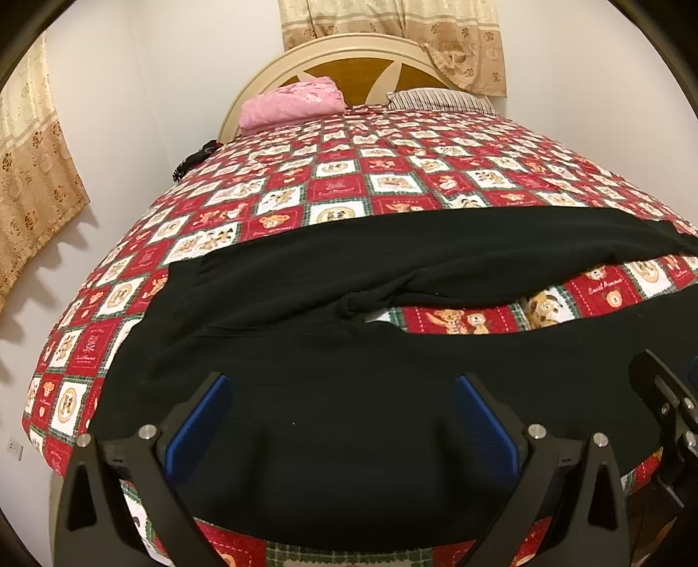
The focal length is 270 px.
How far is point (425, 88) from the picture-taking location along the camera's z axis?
1.154m

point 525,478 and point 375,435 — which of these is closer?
point 525,478

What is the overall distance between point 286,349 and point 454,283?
0.479 feet

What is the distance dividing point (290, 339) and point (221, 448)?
0.320 ft

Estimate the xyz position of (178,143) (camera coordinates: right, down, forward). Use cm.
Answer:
(-122.5, -116.4, 149.0)

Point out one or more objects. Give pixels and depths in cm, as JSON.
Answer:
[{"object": "quilt", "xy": [340, 192], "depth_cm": 38.9}]

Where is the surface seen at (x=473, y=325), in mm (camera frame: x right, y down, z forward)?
(105, 22, 195)

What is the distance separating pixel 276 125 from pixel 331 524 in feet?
4.887

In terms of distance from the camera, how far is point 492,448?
6.9 centimetres

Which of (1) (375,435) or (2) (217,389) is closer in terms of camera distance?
(2) (217,389)

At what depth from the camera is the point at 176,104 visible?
1272mm

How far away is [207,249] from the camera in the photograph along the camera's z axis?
347 millimetres

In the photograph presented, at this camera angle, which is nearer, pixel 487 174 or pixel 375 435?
pixel 375 435

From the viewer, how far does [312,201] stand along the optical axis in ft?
1.254

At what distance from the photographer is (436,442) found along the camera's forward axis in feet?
0.436

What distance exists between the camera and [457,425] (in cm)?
13.6

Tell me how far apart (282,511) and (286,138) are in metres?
1.080

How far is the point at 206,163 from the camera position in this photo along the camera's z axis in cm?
88.4
